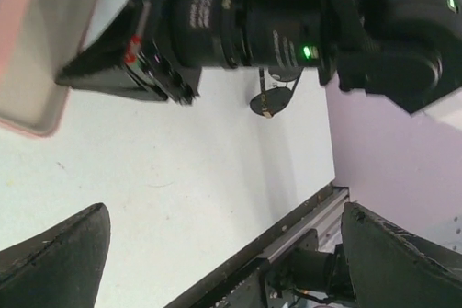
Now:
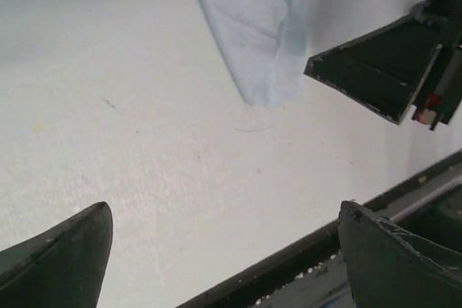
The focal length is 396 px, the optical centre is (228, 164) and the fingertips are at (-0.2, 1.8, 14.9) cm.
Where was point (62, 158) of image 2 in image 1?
[27, 208]
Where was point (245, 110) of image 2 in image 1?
[153, 170]
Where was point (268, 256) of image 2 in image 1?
[180, 295]
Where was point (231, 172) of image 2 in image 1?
[148, 219]
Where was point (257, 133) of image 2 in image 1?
[163, 188]
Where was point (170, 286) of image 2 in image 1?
out of view
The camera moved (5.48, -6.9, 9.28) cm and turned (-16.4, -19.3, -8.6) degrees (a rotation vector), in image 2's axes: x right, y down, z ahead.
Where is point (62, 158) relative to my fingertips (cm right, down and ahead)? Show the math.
In image 1: (27, 208)
Lens distortion: small
Without the rotation = (27, 208) rotated by (16.4, 19.3, 8.6) degrees = (178, 76)
Disparity in x = 178 - 62 = 116 px
Pixels from centre = 178 - 228 = -50 px
Depth = (focal length · move right - pixels from centre · move ahead) / disparity = (396 · 5.48 - (-50) · 9.28) / 116 = (2170.08 - (-464)) / 116 = 2634.08 / 116 = 22.7 cm
Right of the camera = (x - centre x) · depth / focal length = (62 - 228) · 22.7 / 396 = -9.5 cm
Down from the camera = (y - centre y) · depth / focal length = (158 - 164) · 22.7 / 396 = -0.3 cm
Offset = (right, down, depth) - fingertips = (-9.5, -0.3, 22.7) - (-0.2, 1.8, 14.9) = (-9.3, -2.1, 7.8) cm
Is that point where the fingertips would close? no
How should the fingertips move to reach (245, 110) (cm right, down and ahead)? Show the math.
In image 1: (153, 170)
Lens distortion: small
Without the rotation = (153, 170) rotated by (16.4, 19.3, 8.6) degrees = (297, 52)
Disparity in y = 52 - 110 = -58 px
Pixels from centre = 52 - 164 = -112 px
Depth = (focal length · move down - pixels from centre · move ahead) / disparity = (396 · (-6.9) - (-112) · 9.28) / (-58) = (-2732.4 - (-1039.36)) / (-58) = -1693.04 / (-58) = 29.2 cm
Right of the camera = (x - centre x) · depth / focal length = (245 - 228) · 29.2 / 396 = 1.3 cm
Down from the camera = (y - centre y) · depth / focal length = (110 - 164) · 29.2 / 396 = -4.0 cm
Offset = (right, down, depth) - fingertips = (1.3, -4.0, 29.2) - (-0.2, 1.8, 14.9) = (1.5, -5.8, 14.3) cm
Is that point where the fingertips would close? no
